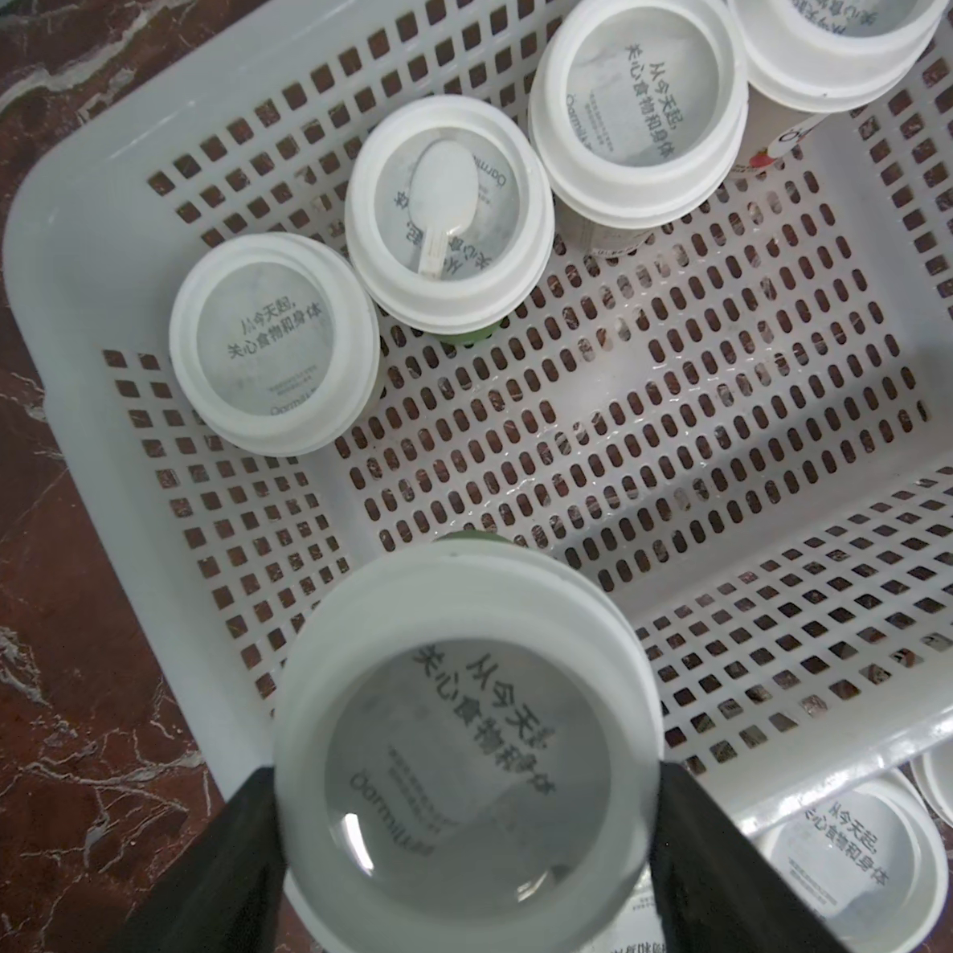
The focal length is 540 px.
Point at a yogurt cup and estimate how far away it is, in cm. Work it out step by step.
Location: (640, 92)
Endpoints: (530, 128), (743, 128)
Apparent size = 743 − 530 = 213 px
True size ≈ 6.8 cm
Depth = focal length × true size ÷ apparent size = 540 × 6.8 ÷ 213 = 17.2 cm
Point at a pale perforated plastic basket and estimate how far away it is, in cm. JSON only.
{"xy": [865, 427], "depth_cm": 24.8}
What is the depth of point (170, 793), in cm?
27.6
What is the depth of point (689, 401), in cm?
25.2
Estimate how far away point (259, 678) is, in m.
0.185
